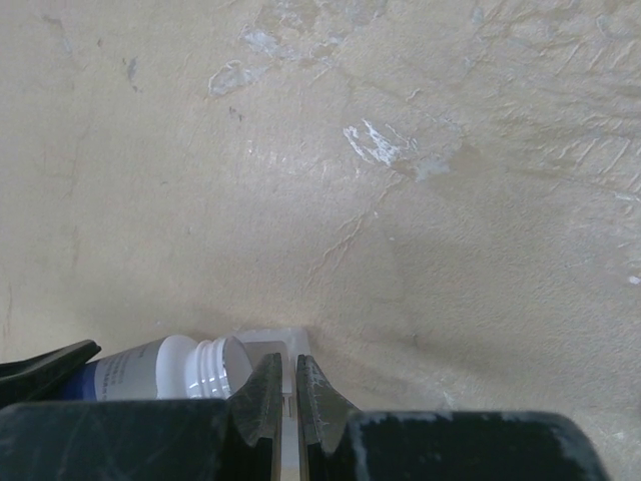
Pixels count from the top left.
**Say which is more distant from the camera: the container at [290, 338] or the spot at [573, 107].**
container at [290, 338]

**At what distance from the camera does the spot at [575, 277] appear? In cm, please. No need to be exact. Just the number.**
16

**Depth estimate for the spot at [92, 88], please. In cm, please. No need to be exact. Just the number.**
24

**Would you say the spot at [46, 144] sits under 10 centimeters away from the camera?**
nope

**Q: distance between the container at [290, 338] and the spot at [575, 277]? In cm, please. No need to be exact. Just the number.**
11

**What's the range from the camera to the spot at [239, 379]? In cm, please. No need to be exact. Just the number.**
17

